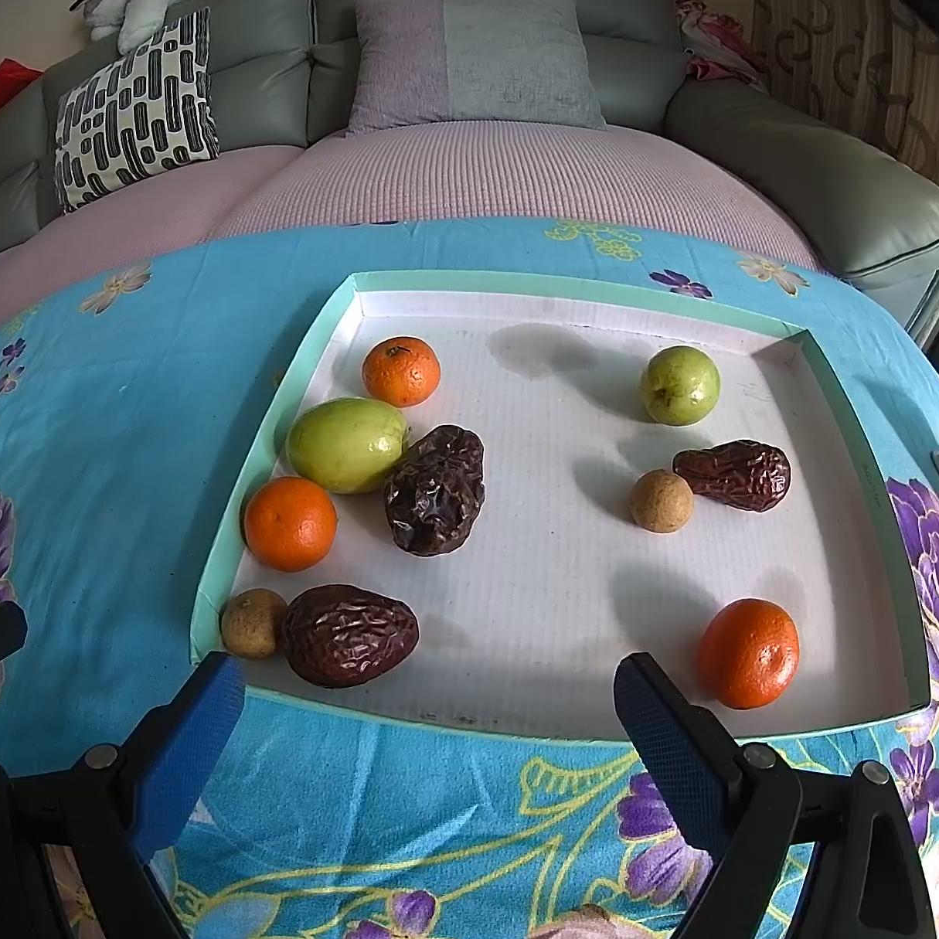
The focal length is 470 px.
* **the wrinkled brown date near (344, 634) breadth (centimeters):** 4.4
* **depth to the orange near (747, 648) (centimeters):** 12.5
